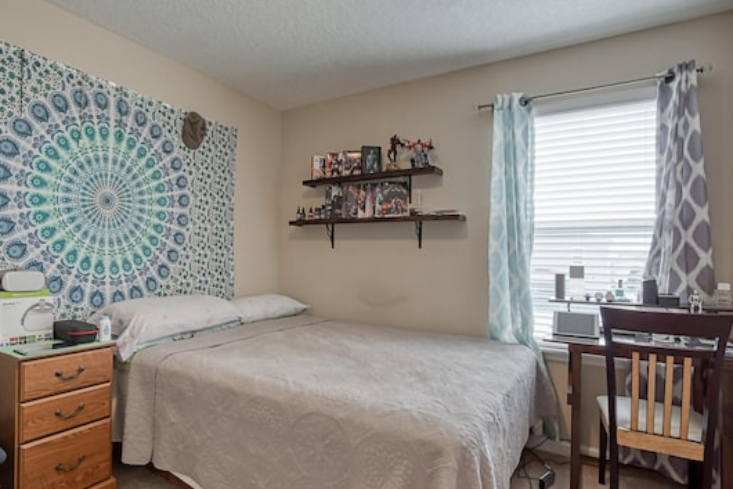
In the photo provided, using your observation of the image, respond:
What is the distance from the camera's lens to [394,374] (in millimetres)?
1877

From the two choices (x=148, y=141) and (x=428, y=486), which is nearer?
(x=428, y=486)

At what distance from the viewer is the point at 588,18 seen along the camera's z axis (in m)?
2.42

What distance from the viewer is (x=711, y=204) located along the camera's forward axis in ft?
7.77

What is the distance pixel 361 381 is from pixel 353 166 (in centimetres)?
201

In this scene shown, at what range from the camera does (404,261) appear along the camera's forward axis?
10.6ft

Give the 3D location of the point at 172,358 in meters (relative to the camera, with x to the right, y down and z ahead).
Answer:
(-1.02, 0.59, 2.01)

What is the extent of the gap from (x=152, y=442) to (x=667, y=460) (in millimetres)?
2754

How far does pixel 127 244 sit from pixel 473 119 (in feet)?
8.39

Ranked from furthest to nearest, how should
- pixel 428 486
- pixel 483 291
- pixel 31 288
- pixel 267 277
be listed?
pixel 267 277, pixel 483 291, pixel 31 288, pixel 428 486

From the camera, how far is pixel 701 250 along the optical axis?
2.29 m

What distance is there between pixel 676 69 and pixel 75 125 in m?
3.46

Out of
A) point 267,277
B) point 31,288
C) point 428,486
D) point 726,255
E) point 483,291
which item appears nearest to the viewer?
point 428,486

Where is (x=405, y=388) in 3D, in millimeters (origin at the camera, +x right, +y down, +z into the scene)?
(159, 603, 1675)

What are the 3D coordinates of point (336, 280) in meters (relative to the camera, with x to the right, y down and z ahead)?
(-0.27, 0.32, 3.51)

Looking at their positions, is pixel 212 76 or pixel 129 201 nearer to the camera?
pixel 129 201

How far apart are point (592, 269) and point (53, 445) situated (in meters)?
3.13

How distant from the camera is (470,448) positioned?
4.24 ft

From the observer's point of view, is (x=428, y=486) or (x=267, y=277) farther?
(x=267, y=277)

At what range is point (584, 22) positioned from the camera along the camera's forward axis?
2.47m

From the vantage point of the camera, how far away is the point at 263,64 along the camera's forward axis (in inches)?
114

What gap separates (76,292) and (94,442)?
2.82ft

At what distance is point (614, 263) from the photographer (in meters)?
2.61
